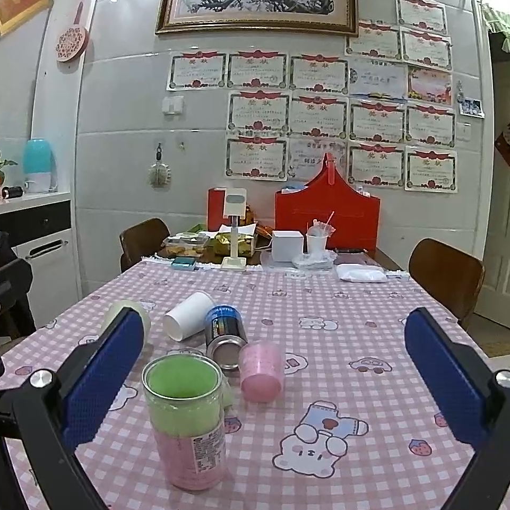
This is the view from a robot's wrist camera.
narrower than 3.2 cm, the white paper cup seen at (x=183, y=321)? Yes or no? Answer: no
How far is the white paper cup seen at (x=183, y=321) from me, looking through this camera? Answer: 52.4 cm
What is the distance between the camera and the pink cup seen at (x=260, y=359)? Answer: 40.5 cm
